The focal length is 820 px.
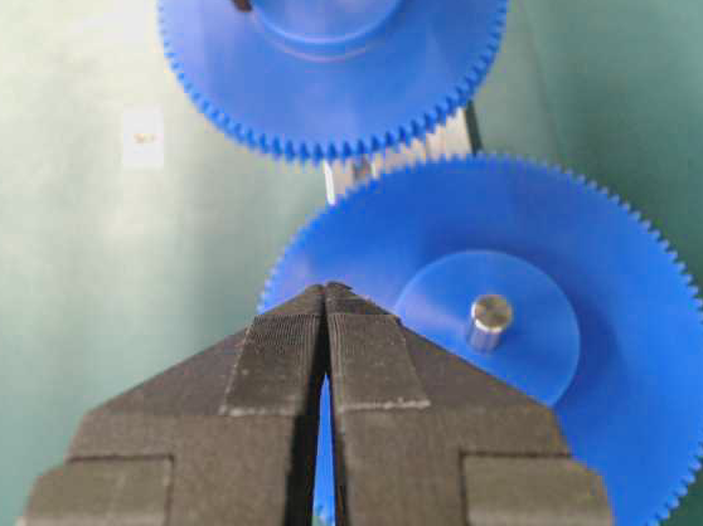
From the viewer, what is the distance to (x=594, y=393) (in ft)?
0.865

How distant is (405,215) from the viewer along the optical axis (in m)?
0.293

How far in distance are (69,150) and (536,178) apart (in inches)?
8.35

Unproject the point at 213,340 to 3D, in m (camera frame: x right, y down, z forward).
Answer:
(-0.056, 0.032, 0.332)

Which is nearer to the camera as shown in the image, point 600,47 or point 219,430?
point 219,430

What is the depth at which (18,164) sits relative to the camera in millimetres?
374

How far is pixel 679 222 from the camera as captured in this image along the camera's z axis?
1.144 ft

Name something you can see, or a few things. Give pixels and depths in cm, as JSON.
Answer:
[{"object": "larger gear", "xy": [622, 389], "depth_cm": 26.4}]

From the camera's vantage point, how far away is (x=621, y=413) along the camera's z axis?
0.855ft

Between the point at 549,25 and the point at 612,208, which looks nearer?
the point at 612,208

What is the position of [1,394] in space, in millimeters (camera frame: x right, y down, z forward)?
(-140, 53, 325)

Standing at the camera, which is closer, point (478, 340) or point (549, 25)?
point (478, 340)

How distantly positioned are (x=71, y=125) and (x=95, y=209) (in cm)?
4.9

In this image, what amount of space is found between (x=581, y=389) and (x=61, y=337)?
8.13 inches

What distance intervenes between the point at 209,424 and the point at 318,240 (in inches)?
8.08

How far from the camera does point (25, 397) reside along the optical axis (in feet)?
1.062

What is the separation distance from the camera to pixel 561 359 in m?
0.258

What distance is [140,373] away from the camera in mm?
327
